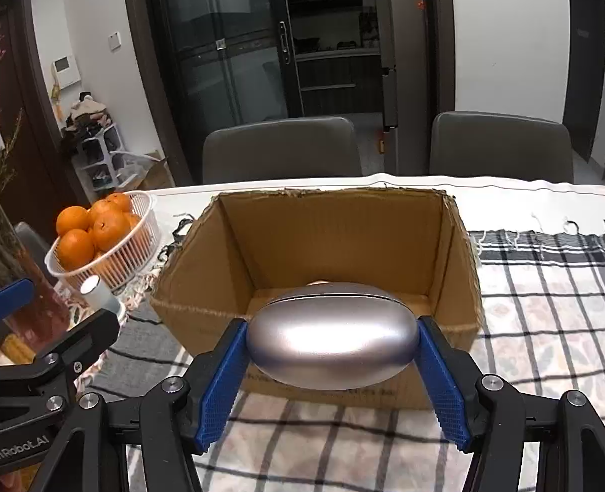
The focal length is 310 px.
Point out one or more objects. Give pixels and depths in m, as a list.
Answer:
- plaid cloth (577, 314): 0.266 m
- open cardboard box (206, 324): 0.203 m
- smooth silver oval case (332, 344): 0.096 m

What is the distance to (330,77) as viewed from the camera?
2891mm

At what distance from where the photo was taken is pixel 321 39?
9.542ft

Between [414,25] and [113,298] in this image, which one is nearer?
[113,298]

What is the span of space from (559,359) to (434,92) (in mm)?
1352

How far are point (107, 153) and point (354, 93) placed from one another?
2.46 m

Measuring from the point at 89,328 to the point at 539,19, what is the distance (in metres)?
1.61

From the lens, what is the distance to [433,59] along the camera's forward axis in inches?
44.70

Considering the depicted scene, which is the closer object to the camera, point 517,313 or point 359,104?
point 517,313

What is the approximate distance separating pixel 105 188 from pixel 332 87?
2.41 meters

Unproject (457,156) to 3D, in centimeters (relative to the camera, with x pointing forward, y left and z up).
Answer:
(57.8, -32.6, 19.1)

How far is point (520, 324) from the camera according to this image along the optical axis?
28.5 centimetres

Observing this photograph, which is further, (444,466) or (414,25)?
(414,25)

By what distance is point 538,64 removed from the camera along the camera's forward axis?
88.6 centimetres

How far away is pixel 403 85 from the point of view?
4.412ft

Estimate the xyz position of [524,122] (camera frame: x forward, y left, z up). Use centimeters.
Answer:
(52.1, -49.2, 28.0)

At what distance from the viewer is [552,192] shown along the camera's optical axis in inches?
18.27

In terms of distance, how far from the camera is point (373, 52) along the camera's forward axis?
2.59 m
